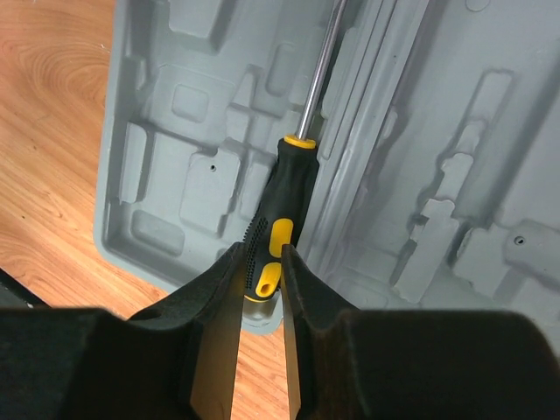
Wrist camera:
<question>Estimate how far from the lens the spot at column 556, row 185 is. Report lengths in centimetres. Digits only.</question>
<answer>12.9</answer>
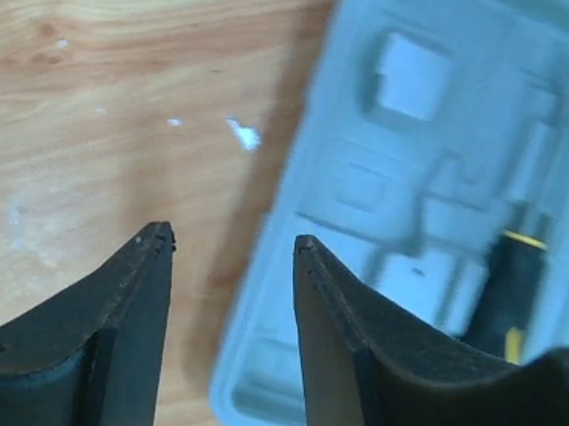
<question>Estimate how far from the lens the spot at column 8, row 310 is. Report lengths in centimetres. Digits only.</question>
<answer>22.0</answer>
